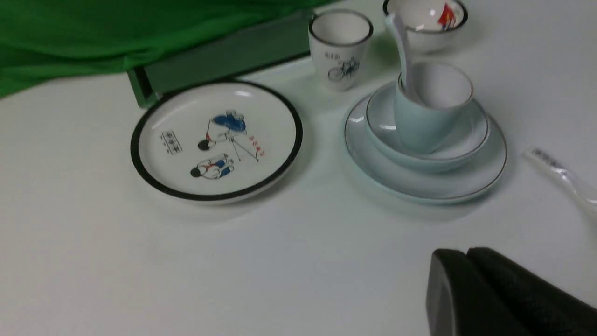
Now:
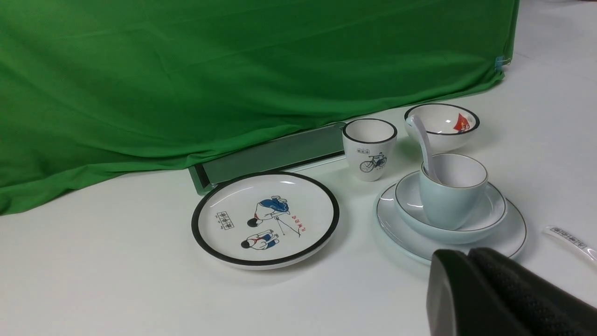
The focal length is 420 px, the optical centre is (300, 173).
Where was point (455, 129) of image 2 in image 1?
[439, 24]
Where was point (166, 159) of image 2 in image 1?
[99, 61]
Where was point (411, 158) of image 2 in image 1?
[387, 62]
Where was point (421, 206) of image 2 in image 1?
[395, 127]
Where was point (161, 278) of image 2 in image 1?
[99, 213]
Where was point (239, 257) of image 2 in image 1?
[187, 191]
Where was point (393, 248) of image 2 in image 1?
[361, 174]
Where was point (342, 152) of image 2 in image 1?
[309, 52]
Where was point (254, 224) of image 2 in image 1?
[206, 147]
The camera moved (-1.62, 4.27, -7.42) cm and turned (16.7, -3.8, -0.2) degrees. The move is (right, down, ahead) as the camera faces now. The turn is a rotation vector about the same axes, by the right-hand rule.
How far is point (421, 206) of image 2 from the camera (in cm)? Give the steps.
Match in image 1: (395, 127)
Lens distortion: small
With the camera's turn undone = (395, 127) rotated by (-16.7, 3.8, 0.2) degrees = (426, 251)
Shift in y = 251 - 206 = 45 px
Pixels from centre = 251 - 173 = 78 px
Depth = (focal length * move down - pixels from centre * move ahead) / shift = (420 * 4.27 - 78 * (-7.42)) / 45 = (1793.4 - (-578.76)) / 45 = 2372.16 / 45 = 52.7 cm
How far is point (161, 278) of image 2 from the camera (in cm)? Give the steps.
Match in image 1: (99, 213)
Lens distortion: small
With the camera's turn undone = (99, 213) rotated by (-16.7, 3.8, 0.2) degrees = (119, 340)
Shift in y = 340 - 278 = 62 px
Pixels from centre = 340 - 173 = 167 px
Depth = (focal length * move down - pixels from centre * move ahead) / shift = (420 * 4.27 - 167 * (-7.42)) / 62 = (1793.4 - (-1239.14)) / 62 = 3032.54 / 62 = 48.9 cm
